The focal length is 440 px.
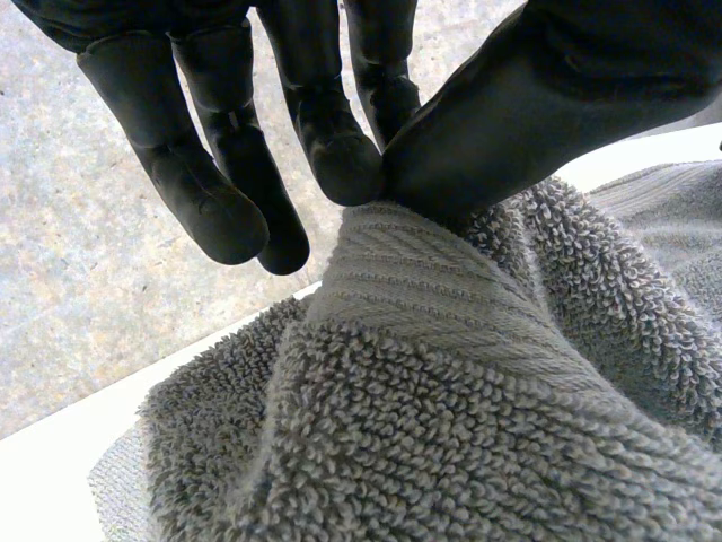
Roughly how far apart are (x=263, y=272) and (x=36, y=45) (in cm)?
39.0

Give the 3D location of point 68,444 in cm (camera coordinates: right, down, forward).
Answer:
(-29.3, 16.9, 43.8)

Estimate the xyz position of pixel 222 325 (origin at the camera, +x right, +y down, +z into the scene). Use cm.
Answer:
(-20.3, 7.4, 64.4)

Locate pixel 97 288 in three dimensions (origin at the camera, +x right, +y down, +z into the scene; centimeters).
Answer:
(-34.5, 1.8, 57.4)

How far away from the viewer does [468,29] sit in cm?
78.3

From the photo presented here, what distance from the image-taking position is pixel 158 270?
23.75 inches

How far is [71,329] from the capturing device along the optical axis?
0.565 m

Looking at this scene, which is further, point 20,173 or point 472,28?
point 472,28

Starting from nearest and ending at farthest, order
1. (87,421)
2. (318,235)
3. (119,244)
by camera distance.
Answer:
(87,421), (119,244), (318,235)

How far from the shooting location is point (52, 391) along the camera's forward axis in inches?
22.04

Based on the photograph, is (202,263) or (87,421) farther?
(202,263)

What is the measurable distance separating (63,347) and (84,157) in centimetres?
24.3

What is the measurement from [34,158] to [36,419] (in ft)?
1.066

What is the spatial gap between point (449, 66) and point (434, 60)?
0.101ft

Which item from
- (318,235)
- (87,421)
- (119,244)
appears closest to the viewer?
(87,421)

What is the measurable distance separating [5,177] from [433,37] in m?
0.663

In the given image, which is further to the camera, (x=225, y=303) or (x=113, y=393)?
(x=225, y=303)

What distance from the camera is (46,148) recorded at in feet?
1.771

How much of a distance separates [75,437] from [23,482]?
59 mm

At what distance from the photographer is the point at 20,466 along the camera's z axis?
1.413ft

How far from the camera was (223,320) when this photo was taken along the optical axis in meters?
0.644

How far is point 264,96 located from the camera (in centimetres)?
64.4

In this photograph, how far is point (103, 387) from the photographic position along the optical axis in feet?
1.909
